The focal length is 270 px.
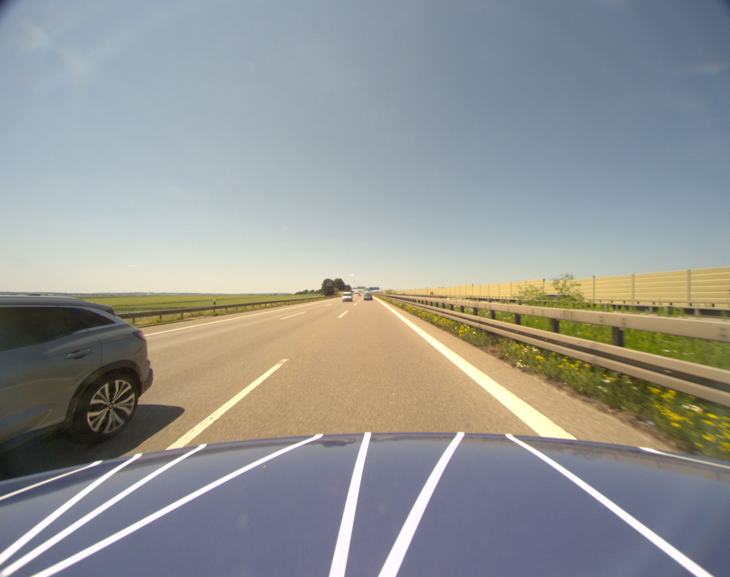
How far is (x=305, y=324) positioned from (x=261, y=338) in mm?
4672

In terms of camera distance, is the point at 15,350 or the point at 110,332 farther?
the point at 110,332

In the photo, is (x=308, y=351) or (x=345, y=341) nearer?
(x=308, y=351)

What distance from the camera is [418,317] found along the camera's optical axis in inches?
636

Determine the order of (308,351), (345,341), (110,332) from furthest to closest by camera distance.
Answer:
(345,341) → (308,351) → (110,332)

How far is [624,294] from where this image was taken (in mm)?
29832

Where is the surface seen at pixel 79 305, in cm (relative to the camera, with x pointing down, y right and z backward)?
(412, -6976, -6807)

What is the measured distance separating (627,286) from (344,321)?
32642mm

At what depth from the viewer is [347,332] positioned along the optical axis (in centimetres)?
1145

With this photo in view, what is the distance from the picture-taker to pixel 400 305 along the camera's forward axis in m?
25.9

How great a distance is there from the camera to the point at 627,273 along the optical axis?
29.5 meters

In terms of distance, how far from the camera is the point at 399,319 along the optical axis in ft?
52.3

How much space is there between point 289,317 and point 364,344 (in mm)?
12231

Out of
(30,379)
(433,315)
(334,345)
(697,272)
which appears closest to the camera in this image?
(30,379)

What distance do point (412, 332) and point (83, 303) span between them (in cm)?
9624

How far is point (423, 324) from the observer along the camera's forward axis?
13154 millimetres

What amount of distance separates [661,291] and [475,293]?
36558 mm

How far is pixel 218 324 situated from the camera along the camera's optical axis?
1662cm

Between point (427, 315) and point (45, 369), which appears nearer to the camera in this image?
point (45, 369)

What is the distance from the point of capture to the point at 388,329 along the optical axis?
12265 millimetres

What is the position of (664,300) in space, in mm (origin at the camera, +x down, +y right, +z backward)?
(1030, 24682, -22271)

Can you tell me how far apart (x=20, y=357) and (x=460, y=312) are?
1057cm

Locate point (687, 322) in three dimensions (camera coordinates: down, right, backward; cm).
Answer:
(61, 568, -475)
